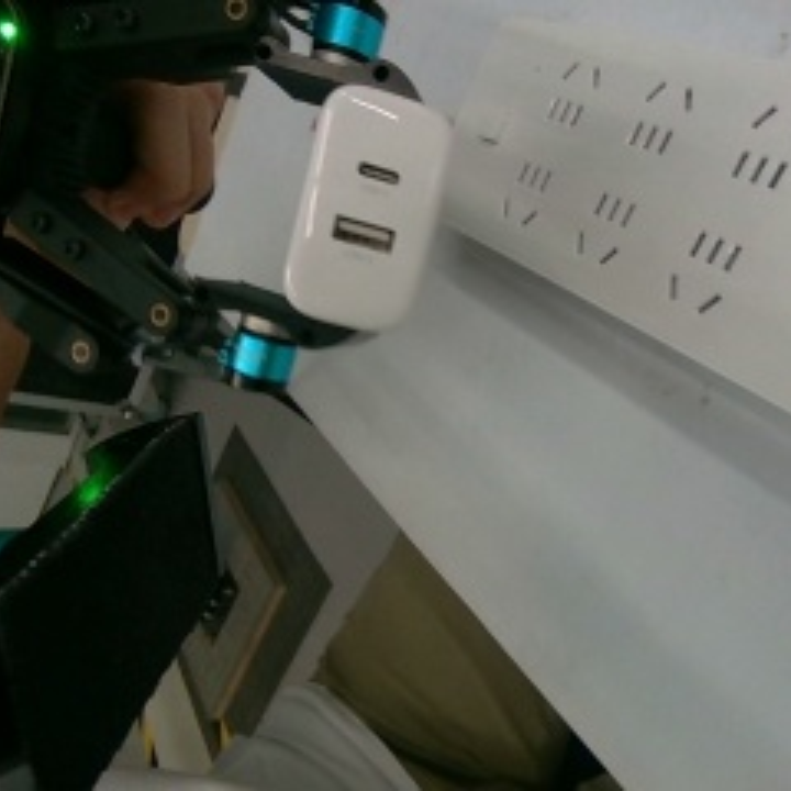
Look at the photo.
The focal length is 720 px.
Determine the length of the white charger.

The length of the white charger is about 4.7 cm.

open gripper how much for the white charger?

The white charger is roughly 2.7 cm across.

